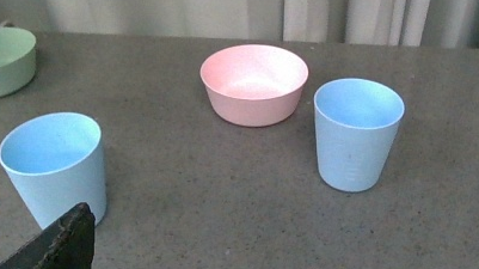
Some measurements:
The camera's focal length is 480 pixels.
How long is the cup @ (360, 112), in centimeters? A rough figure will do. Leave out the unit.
10
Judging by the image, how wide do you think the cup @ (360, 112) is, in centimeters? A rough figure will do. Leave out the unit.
7
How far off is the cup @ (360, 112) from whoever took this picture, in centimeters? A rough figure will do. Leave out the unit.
46
